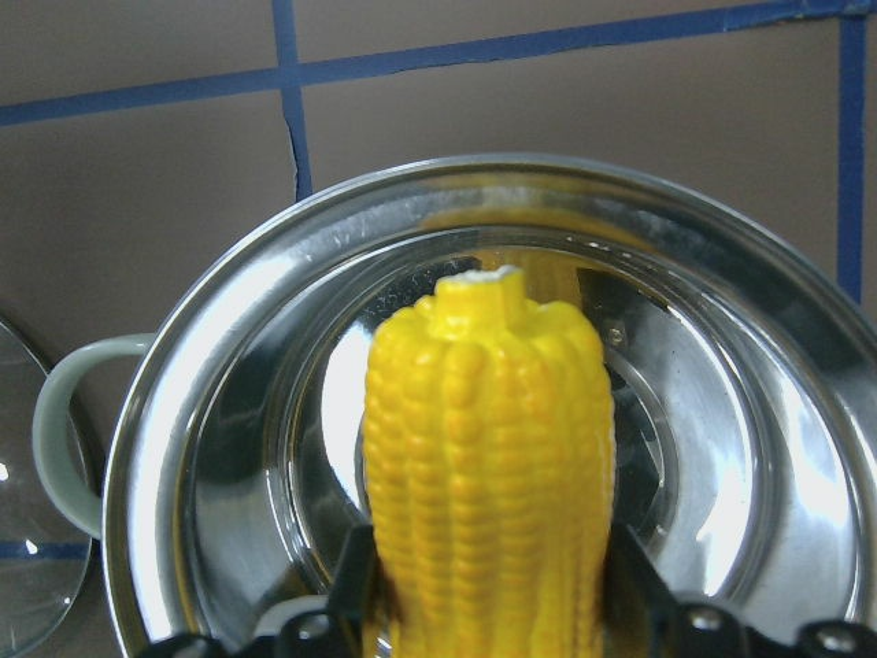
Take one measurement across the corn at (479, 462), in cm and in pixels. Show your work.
True size ≈ 5.4 cm
Edge pixels: (365, 462), (613, 462)
Size in pixels = 613 - 365 = 248 px
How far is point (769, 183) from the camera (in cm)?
26.8
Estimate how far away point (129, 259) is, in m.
0.32
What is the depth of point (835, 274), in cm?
27.0
